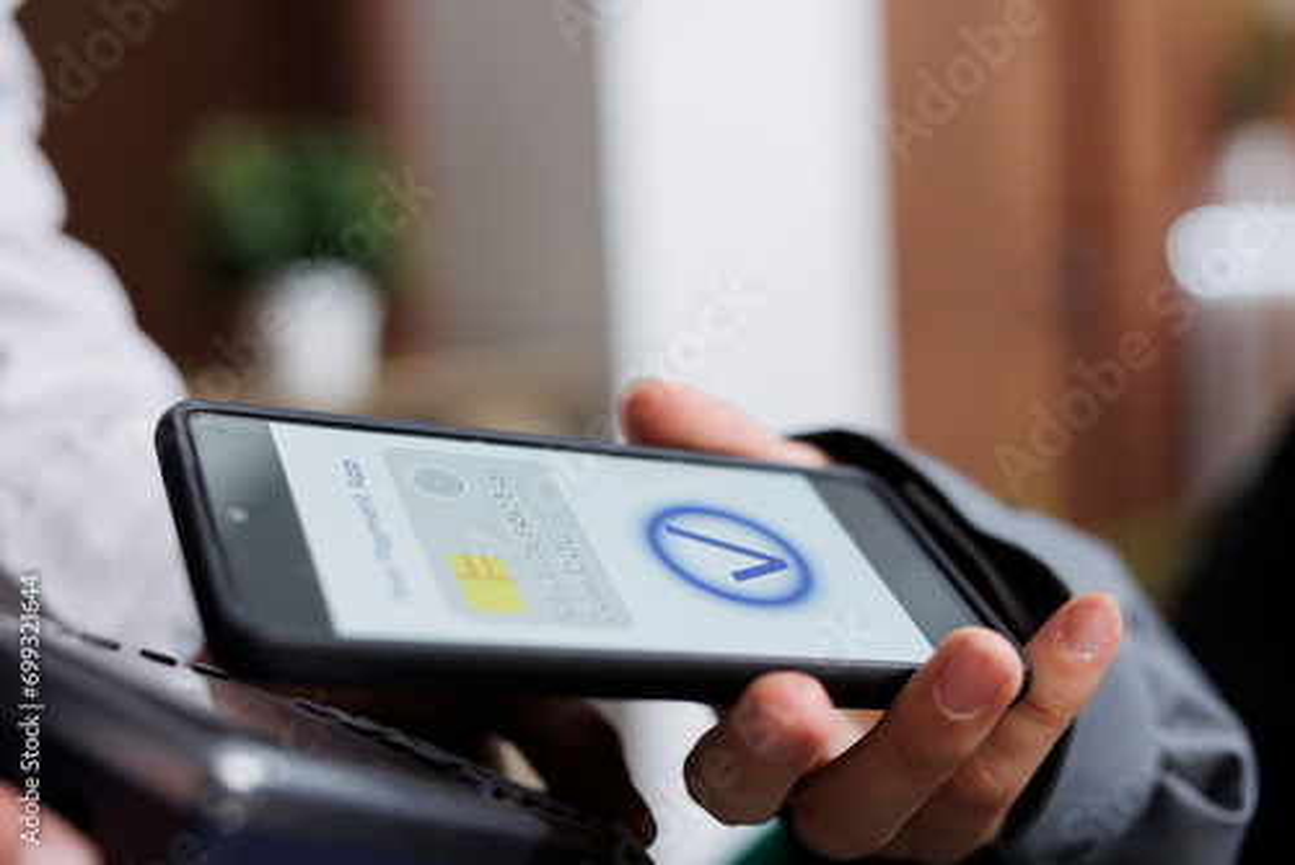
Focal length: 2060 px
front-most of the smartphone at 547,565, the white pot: The smartphone
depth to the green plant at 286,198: 45.8 inches
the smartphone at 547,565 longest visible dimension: 6.5 inches
